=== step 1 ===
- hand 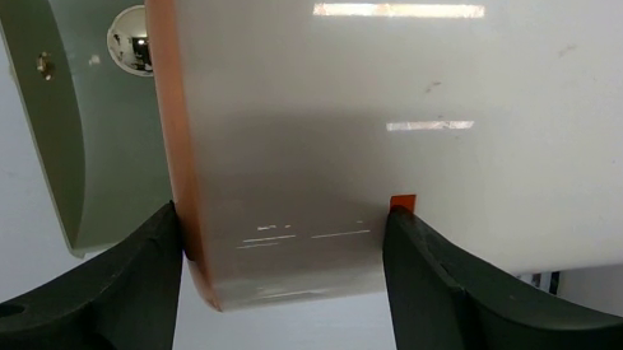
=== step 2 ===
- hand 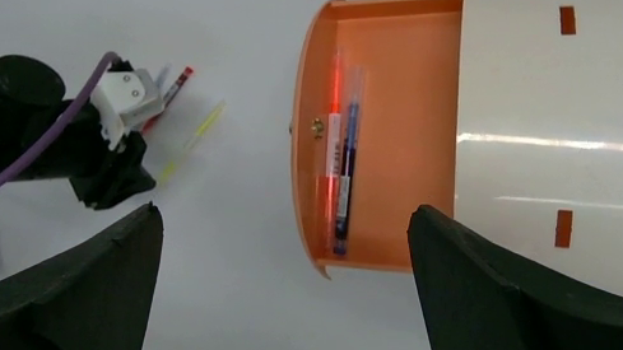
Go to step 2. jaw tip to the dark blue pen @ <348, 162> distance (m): 0.225
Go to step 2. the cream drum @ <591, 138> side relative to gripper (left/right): right
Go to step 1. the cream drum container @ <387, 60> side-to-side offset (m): right by 0.024
